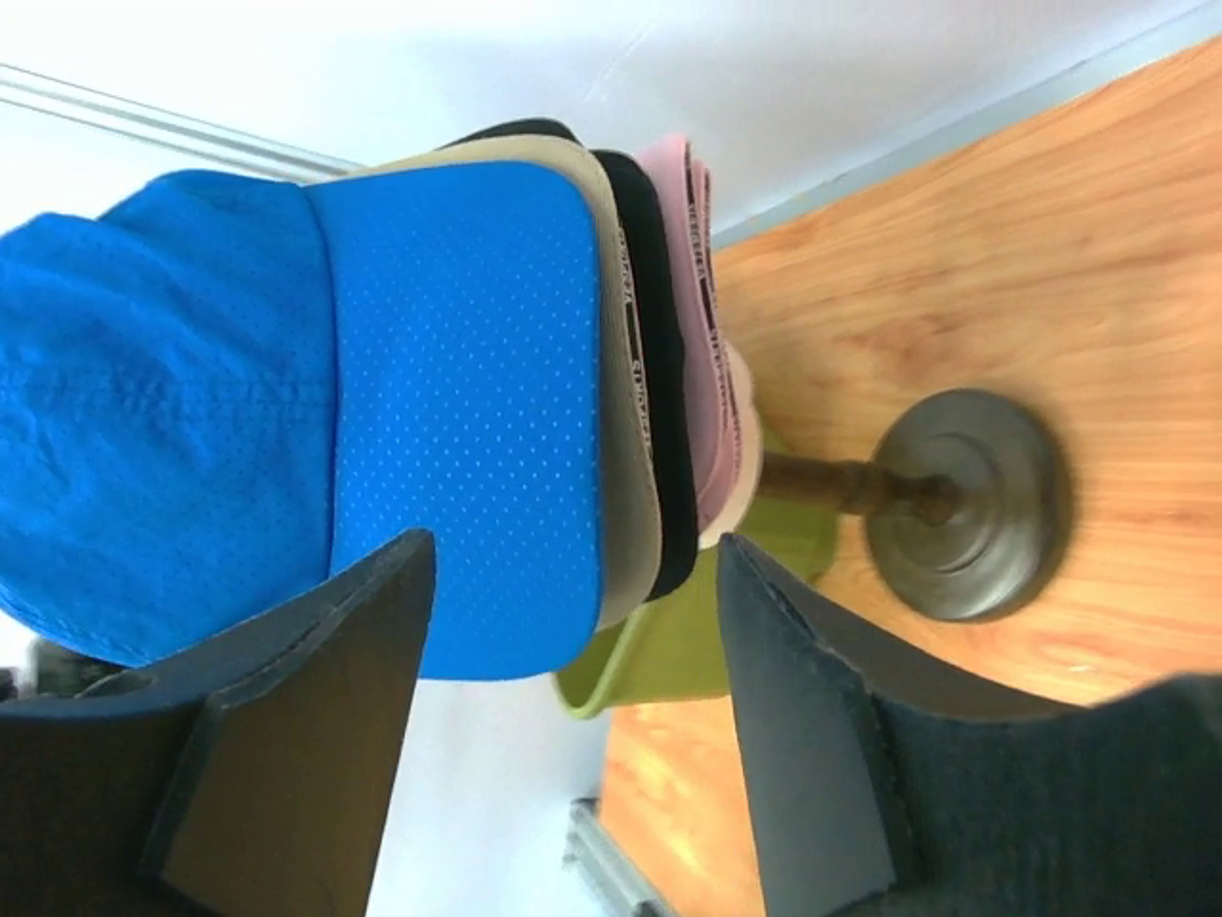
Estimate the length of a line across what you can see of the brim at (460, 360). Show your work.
Real size: about 15.2 cm
Edge pixels: (448, 165), (482, 680)
Size in pixels = sqrt((482 - 448)^2 + (680 - 165)^2) = 516 px
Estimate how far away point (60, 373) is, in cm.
20.0
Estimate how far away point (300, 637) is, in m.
0.092
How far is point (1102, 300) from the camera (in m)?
0.434
